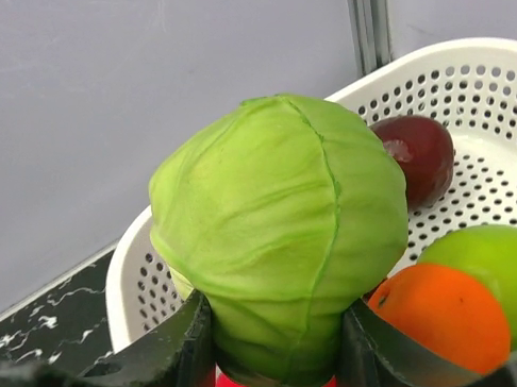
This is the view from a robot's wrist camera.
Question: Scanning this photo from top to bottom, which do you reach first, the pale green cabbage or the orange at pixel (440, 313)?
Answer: the pale green cabbage

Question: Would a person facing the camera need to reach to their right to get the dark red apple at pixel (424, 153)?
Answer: no

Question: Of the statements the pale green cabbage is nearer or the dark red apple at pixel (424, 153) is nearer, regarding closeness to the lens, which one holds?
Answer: the pale green cabbage is nearer

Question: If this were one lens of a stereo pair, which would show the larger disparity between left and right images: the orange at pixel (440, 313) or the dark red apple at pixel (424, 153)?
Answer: the orange

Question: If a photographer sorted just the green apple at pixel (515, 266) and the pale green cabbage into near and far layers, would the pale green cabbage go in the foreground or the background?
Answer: the foreground

